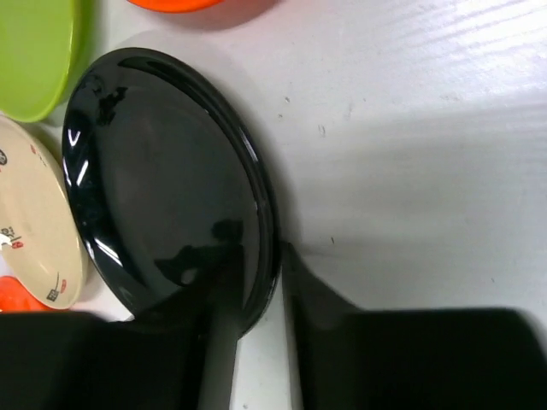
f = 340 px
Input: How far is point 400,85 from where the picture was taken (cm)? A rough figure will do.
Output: 11
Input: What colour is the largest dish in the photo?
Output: The largest dish is black.
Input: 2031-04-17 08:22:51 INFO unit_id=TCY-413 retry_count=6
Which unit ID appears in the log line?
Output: The unit ID in the log line is TCY-413.
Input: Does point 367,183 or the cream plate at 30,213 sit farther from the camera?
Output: cream plate at 30,213
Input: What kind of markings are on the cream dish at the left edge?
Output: It has small printed designs in dark and red tones.
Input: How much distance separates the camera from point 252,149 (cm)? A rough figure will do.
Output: 13
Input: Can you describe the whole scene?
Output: Several dishes rest on a pale, shiny surface, with a black oval-looking plate the most prominent and green, cream and orange items partly visible around it. Dark, blurry gripper parts reach in from the bottom edge. Most of the right side of the surface is empty.
